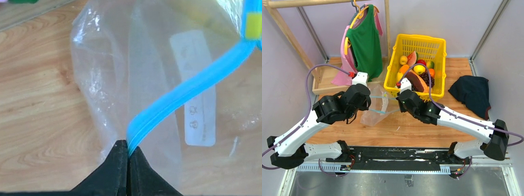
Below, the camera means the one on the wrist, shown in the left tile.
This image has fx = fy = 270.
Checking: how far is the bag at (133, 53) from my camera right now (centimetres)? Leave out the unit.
43.0
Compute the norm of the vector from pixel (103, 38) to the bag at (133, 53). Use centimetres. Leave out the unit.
5.6
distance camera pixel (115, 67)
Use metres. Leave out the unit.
0.434
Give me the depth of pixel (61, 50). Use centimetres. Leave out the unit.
44.1
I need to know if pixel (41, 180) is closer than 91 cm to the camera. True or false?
true
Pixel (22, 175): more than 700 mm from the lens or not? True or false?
false
